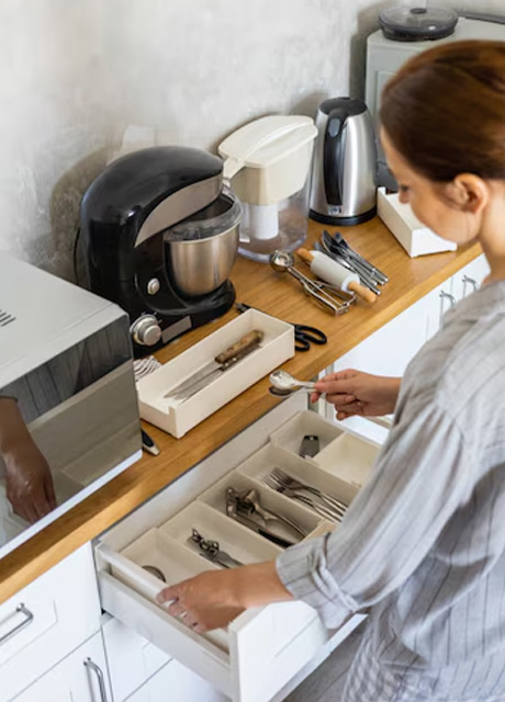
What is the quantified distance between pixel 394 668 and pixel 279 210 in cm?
95

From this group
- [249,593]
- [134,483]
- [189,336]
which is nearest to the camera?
[249,593]

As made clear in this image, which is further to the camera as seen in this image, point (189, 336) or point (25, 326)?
point (189, 336)

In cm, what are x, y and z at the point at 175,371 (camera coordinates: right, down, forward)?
(-12, 3, 151)

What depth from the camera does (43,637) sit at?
1.32 m

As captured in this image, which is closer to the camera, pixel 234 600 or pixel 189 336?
pixel 234 600

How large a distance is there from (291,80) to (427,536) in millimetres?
1280

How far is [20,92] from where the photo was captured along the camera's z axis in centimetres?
148

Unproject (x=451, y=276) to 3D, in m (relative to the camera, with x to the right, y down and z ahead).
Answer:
(0.39, -0.15, 1.91)

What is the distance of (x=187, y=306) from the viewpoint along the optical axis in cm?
160

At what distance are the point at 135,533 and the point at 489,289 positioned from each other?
2.28 ft

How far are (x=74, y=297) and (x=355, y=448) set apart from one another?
0.53 meters

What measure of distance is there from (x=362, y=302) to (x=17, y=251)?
597 millimetres

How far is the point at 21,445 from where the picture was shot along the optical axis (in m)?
1.16

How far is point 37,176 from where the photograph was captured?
1.57 metres

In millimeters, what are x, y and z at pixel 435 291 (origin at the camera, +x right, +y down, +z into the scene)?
(365, -119, 1925)

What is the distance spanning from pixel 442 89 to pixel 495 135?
0.06 m

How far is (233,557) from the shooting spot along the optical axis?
4.53 ft

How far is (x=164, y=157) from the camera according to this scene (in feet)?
5.00

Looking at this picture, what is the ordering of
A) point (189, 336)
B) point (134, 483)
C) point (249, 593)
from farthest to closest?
point (189, 336) → point (134, 483) → point (249, 593)

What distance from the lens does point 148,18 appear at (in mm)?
1638

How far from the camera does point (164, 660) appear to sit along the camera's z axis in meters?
1.53

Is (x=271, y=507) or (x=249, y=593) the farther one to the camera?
(x=271, y=507)
